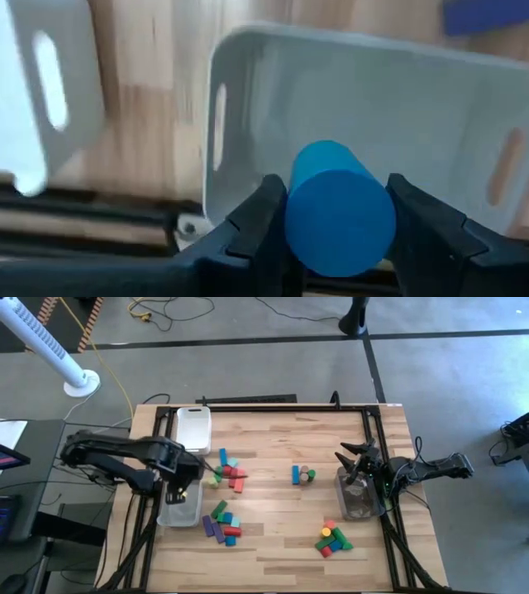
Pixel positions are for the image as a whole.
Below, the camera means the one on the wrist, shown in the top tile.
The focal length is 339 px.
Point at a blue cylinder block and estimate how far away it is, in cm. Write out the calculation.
Position in the image: (337, 217)
Edges: (287, 208), (394, 208)
Span in pixels = 394 − 287 = 107 px
Physical span ≈ 2.7 cm
Depth = focal length × physical span / span in pixels = 339 × 2.7 / 107 = 8.6 cm
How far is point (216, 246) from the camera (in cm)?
6.2
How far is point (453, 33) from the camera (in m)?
0.24
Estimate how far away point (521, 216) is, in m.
0.31
